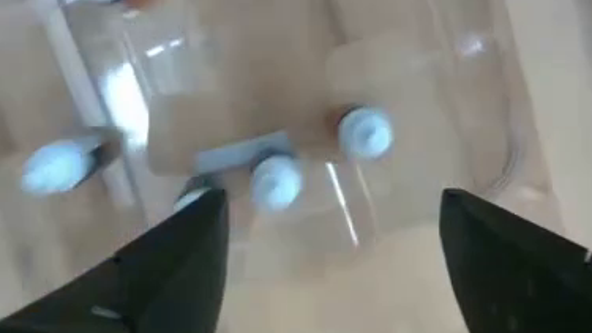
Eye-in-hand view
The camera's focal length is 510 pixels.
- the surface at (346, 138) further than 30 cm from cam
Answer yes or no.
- no
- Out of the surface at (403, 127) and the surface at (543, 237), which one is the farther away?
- the surface at (403, 127)
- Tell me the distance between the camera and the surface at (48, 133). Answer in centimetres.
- 21.6 cm
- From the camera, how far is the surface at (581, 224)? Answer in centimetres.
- 24.3 cm
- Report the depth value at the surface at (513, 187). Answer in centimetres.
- 23.7 cm
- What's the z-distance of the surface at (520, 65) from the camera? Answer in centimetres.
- 22.7 cm
